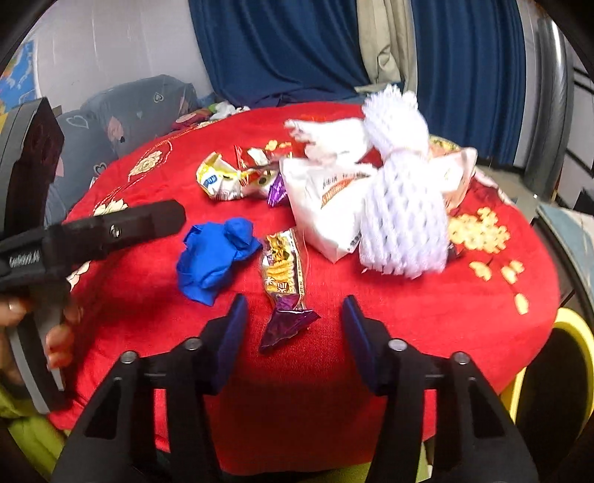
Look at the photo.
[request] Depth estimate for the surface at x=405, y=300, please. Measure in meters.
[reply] 0.125 m
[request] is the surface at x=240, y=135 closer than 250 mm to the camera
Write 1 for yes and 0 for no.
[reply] 0
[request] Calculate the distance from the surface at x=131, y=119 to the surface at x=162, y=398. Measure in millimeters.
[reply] 1535 mm
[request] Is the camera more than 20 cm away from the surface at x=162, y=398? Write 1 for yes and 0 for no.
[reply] 0
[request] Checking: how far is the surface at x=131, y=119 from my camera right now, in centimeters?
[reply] 97.1 cm
